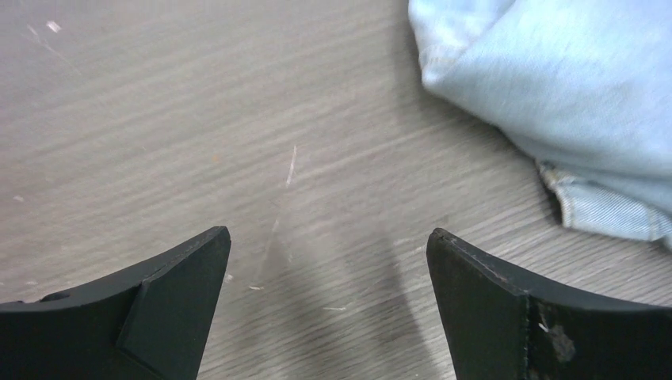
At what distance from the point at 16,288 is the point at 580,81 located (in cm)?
33.5

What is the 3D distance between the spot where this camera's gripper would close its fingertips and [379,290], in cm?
6.7

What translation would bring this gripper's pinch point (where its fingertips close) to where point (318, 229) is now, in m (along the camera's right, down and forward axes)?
(-0.005, 0.004, 0.062)

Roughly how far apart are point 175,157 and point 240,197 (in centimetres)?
5.9

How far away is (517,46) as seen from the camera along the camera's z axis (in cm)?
16.0

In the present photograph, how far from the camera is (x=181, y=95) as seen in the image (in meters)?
0.259

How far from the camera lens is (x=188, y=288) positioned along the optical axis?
109mm

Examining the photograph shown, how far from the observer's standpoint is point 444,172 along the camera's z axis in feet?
0.719

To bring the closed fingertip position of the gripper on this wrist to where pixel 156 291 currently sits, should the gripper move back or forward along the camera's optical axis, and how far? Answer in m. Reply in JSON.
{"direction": "back", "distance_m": 0.060}

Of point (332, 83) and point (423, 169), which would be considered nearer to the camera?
point (423, 169)

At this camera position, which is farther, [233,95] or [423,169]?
[233,95]

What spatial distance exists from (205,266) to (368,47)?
21.0 cm

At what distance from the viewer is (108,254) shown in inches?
8.50

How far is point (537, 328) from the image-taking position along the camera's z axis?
0.230 ft

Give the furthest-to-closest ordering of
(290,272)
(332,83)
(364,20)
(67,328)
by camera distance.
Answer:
(364,20) > (332,83) > (290,272) > (67,328)

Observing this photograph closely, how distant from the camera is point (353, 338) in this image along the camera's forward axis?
18.7 cm

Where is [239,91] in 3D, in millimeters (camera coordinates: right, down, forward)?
(-69, -77, 256)

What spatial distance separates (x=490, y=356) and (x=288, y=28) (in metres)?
0.269

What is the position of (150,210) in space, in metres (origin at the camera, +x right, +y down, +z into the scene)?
(-0.120, 0.011, 0.225)

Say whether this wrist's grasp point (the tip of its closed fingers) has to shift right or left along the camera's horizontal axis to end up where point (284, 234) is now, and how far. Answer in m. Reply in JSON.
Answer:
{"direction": "left", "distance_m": 0.026}

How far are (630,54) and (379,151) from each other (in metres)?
0.132

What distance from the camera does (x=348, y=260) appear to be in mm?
204

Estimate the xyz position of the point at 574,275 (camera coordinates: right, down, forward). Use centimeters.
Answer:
(13.7, 4.6, 19.0)

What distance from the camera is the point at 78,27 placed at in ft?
0.971

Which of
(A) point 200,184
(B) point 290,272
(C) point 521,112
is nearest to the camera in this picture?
(C) point 521,112

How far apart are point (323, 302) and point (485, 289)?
0.387 feet

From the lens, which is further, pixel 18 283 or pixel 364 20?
pixel 364 20
